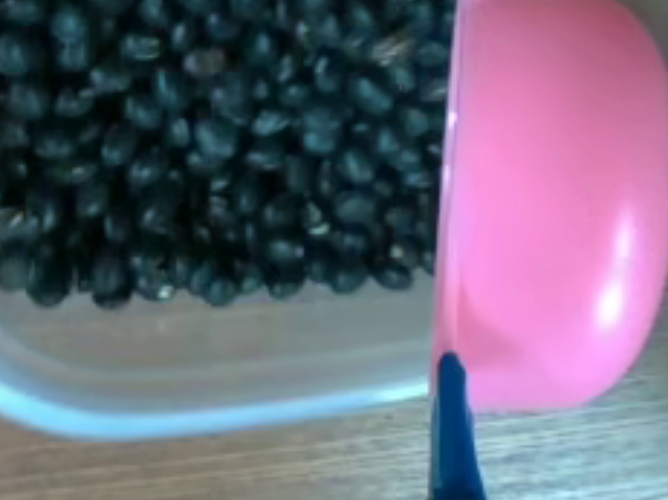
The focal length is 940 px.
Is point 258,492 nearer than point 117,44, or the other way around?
point 117,44

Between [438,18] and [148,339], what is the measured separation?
3.58 inches

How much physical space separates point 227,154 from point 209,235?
20 mm

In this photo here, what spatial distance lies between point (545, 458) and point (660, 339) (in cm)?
5.6

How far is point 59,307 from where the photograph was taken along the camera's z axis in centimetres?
20.7

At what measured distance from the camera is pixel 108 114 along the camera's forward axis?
19.9 centimetres

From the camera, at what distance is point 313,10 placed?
0.190 meters

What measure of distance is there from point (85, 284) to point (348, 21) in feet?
0.251

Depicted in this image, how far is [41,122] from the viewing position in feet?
0.623

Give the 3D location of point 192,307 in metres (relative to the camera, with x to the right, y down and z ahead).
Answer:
(-0.031, 0.013, 0.218)

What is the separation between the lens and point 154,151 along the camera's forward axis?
20.5 centimetres

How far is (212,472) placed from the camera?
0.900 feet

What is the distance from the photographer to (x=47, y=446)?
0.847 feet

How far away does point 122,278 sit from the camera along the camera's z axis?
0.203 m

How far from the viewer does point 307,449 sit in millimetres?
281

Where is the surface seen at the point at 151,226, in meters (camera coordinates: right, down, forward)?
(-0.037, -0.005, 0.205)

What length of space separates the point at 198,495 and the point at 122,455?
2.5 centimetres

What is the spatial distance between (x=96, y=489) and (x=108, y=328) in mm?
78

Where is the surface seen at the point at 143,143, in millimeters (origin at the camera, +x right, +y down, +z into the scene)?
(-39, -23, 204)

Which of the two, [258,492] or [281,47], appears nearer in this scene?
[281,47]
